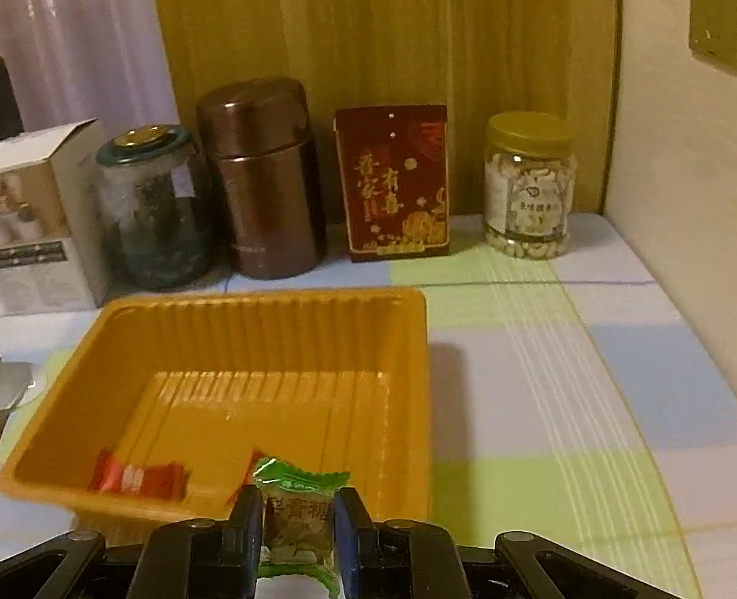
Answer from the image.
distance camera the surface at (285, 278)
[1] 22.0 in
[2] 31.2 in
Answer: 1
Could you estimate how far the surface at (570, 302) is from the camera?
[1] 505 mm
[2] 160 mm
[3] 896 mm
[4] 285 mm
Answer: 1
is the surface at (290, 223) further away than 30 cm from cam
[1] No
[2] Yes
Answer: 2
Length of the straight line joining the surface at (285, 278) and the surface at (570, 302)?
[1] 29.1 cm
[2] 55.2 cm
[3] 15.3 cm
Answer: 1
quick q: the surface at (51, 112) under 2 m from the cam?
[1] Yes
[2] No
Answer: 1
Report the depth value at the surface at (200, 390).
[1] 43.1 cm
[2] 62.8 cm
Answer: 1
